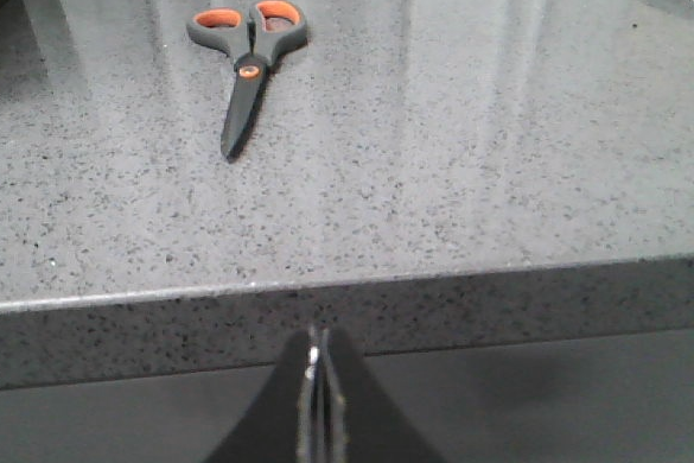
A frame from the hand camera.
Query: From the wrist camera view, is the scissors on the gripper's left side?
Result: Yes.
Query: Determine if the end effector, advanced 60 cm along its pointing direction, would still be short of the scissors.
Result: No.
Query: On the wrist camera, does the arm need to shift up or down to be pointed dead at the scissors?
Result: up
